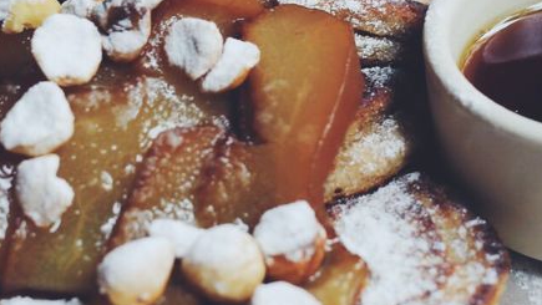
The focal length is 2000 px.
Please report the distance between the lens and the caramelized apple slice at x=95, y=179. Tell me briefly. 35.2 centimeters from the camera.
